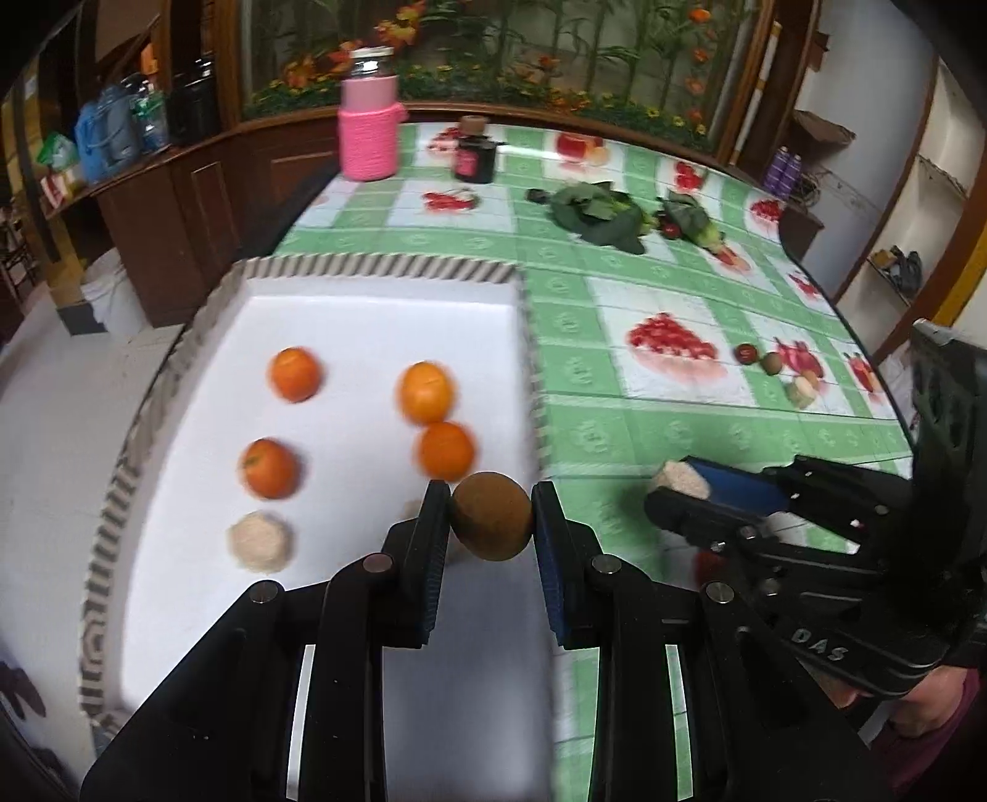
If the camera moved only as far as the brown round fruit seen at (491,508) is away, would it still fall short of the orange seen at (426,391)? Yes
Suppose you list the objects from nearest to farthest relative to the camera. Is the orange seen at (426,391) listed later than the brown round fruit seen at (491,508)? Yes
